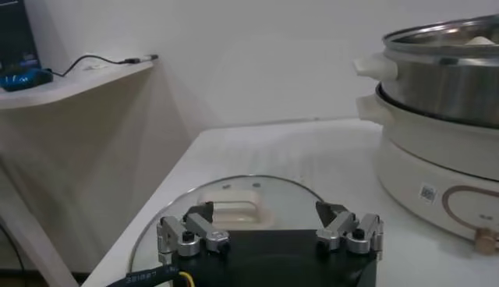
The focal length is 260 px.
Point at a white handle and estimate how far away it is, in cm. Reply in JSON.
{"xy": [373, 113], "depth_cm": 34.3}
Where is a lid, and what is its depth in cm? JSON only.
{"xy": [260, 203], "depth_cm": 32.9}
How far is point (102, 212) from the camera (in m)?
0.938
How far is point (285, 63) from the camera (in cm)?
64.7
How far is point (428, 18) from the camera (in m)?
0.559
